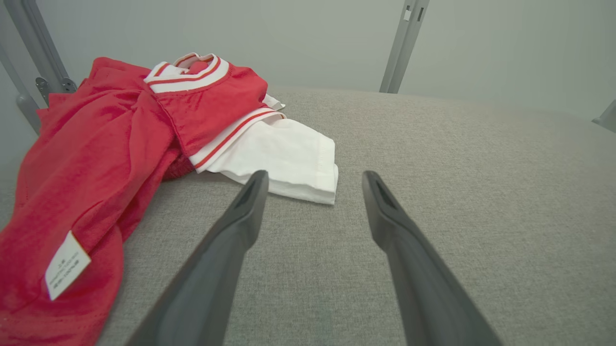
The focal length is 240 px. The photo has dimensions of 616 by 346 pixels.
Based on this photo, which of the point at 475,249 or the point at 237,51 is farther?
the point at 237,51

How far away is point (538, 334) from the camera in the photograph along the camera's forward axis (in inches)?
6.14

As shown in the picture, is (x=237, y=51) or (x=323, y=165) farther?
(x=237, y=51)

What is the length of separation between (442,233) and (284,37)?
2.164ft

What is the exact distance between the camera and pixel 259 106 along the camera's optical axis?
0.25m

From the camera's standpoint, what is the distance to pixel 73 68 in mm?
668

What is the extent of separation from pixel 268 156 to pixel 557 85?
118.9 centimetres

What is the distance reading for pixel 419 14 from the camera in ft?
2.18

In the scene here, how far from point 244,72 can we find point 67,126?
0.18 meters

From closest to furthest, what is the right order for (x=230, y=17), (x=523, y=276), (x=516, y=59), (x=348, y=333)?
(x=348, y=333) < (x=523, y=276) < (x=230, y=17) < (x=516, y=59)

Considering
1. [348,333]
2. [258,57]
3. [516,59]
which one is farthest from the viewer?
[516,59]

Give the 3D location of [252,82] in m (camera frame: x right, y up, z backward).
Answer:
(-0.065, 0.098, -0.276)

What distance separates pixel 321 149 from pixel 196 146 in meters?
0.12

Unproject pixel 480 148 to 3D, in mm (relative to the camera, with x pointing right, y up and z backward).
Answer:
(231, 22, -308)

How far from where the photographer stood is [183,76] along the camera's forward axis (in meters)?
0.22

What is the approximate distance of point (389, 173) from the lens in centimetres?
25.2

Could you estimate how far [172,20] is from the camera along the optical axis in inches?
24.33

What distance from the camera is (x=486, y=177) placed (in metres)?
0.26

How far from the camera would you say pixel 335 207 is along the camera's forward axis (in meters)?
0.21

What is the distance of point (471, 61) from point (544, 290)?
0.81m

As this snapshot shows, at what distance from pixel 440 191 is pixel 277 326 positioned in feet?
0.64

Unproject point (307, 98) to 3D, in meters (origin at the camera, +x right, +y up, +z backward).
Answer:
(-0.001, 0.112, -0.391)

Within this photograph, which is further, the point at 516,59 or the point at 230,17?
the point at 516,59
